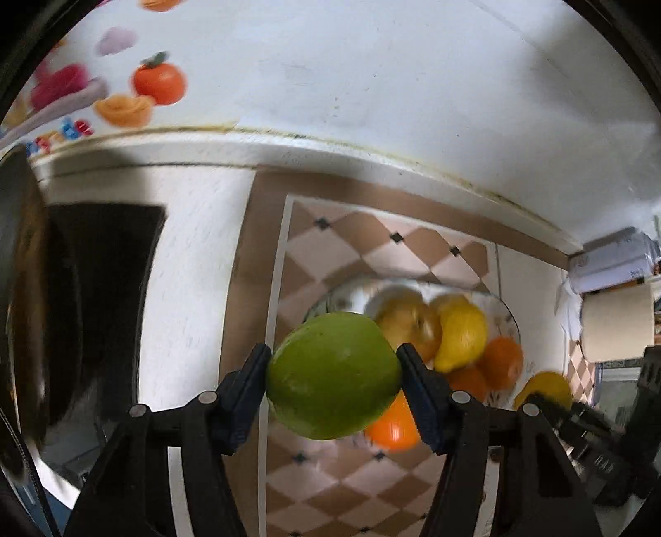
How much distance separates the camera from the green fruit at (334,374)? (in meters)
Maybe 0.086 meters.
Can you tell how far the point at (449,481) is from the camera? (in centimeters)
Depth: 3.9 centimeters.
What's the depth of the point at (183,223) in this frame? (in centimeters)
It's 22.9 centimeters away.
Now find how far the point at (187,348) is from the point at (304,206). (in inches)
Approximately 7.3 inches.
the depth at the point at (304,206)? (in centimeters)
The depth is 25.9 centimeters.
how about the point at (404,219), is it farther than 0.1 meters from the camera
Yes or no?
Yes.
